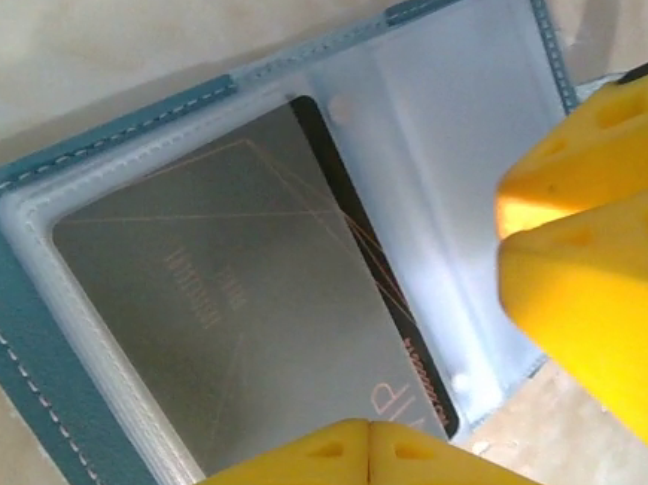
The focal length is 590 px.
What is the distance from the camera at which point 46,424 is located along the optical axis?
0.321ft

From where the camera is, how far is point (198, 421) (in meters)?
0.10

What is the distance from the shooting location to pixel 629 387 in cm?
7.9

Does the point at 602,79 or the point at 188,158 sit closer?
the point at 188,158

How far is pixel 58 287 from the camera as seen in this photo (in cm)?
9.2

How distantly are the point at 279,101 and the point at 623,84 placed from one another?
0.07 meters

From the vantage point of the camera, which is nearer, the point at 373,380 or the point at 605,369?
the point at 605,369

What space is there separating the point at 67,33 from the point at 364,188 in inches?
2.47

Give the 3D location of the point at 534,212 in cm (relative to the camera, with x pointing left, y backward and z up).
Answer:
(-4.0, -10.9, 0.6)

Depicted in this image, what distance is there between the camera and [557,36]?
173 millimetres

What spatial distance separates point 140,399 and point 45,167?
4.0 centimetres

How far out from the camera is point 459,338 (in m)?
0.14

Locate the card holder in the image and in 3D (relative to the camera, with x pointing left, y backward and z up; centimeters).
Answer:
(452, 100), at (-3.2, -14.4, 3.5)

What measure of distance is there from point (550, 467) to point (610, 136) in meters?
0.11

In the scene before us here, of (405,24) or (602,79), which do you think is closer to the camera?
(405,24)

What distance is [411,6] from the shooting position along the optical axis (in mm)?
140

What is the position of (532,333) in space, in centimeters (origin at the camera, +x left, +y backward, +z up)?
(-3.4, -9.3, -1.5)

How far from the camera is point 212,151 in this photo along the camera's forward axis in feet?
0.34
